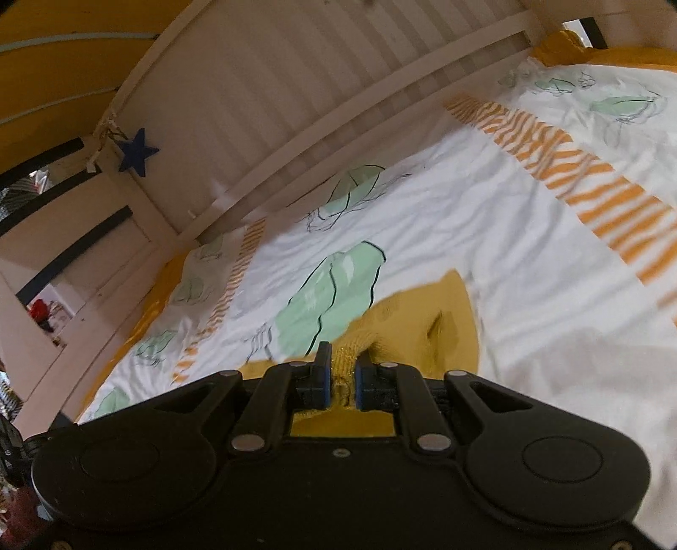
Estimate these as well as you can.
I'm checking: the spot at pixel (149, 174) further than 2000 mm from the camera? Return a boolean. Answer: False
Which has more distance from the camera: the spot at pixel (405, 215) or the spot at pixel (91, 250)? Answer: The spot at pixel (91, 250).
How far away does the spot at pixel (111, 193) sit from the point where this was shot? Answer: Approx. 1181 mm.
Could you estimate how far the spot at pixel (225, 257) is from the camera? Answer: Approx. 1148 mm.
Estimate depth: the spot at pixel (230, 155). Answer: Approx. 1247 mm.
